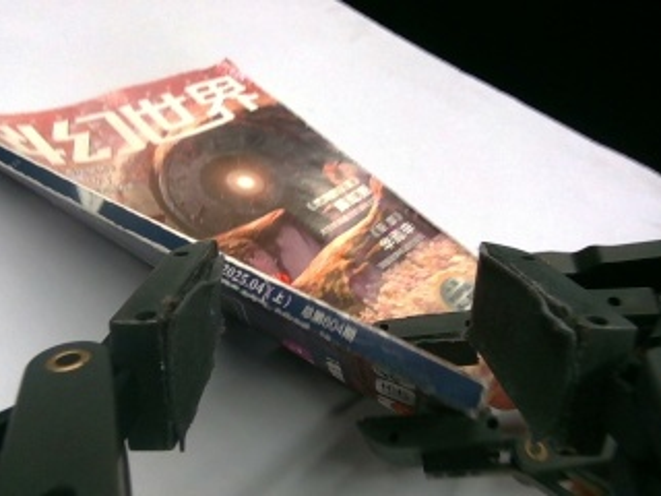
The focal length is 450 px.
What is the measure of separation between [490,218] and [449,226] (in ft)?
0.125

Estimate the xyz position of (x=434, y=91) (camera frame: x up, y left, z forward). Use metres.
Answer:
(0.147, -0.098, 0.428)

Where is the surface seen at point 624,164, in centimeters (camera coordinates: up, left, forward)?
(7.9, -27.7, 43.8)

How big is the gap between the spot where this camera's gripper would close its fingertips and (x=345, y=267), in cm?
10.3

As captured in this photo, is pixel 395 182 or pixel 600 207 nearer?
pixel 395 182

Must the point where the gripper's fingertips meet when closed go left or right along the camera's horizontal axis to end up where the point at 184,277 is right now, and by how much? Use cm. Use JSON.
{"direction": "left", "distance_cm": 3.0}

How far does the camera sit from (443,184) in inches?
12.38

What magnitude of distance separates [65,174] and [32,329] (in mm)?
83

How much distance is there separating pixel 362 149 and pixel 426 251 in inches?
4.25

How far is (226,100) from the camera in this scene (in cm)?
28.3

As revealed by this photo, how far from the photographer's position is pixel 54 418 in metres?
0.054

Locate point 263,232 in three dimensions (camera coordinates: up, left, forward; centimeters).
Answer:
(0.8, 3.3, 21.8)

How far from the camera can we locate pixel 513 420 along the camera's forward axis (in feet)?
0.433

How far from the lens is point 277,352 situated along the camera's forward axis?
0.594 ft

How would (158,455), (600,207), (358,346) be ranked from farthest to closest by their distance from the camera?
(600,207)
(158,455)
(358,346)

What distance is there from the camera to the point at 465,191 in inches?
12.50

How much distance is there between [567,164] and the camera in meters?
0.397

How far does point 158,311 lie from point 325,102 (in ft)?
1.008

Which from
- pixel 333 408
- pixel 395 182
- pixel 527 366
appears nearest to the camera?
pixel 527 366

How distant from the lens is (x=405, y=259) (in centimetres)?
23.2

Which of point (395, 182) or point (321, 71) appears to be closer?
point (395, 182)

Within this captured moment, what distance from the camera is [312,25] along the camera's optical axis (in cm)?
46.6

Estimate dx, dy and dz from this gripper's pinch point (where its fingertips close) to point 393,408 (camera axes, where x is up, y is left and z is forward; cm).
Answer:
(-4.7, -1.9, 4.0)

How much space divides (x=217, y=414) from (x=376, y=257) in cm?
10.9

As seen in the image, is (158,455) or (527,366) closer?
(527,366)

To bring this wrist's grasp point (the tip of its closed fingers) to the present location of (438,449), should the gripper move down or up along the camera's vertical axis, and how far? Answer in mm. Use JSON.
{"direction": "down", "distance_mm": 51}

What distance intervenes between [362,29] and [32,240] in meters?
0.429
